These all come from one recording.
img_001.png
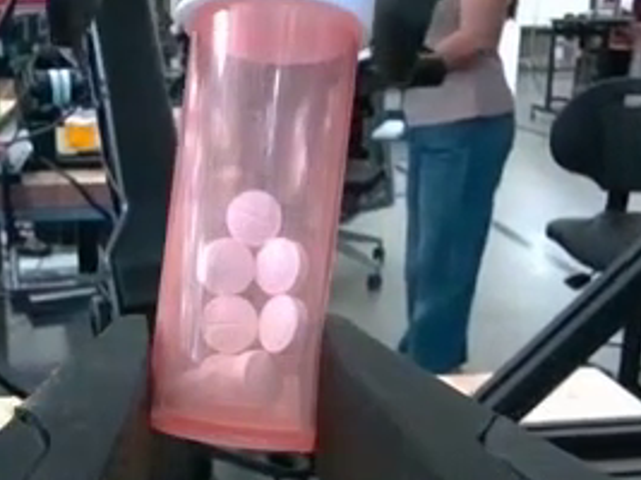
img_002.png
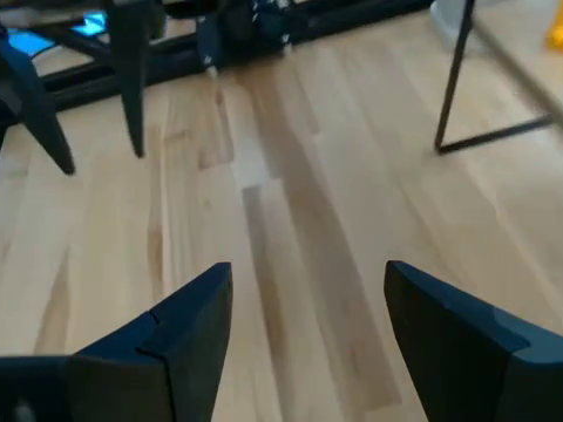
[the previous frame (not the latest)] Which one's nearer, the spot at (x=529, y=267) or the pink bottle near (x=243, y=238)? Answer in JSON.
{"result": "pink bottle near (x=243, y=238)"}
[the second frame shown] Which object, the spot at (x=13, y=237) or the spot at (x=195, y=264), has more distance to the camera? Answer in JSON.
{"result": "spot at (x=13, y=237)"}
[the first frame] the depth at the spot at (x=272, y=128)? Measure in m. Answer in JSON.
{"result_m": 0.112}
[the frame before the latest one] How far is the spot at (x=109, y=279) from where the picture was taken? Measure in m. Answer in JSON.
{"result_m": 0.408}
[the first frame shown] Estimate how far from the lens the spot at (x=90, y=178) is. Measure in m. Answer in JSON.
{"result_m": 1.367}
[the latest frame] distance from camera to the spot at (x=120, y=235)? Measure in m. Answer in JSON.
{"result_m": 0.394}
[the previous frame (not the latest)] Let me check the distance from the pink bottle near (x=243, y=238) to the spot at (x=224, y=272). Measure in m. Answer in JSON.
{"result_m": 0.005}
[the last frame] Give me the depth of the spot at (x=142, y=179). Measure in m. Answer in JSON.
{"result_m": 0.432}
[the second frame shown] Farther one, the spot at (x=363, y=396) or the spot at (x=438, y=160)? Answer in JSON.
{"result": "spot at (x=438, y=160)"}
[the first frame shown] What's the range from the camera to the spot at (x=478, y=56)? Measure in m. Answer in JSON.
{"result_m": 1.756}
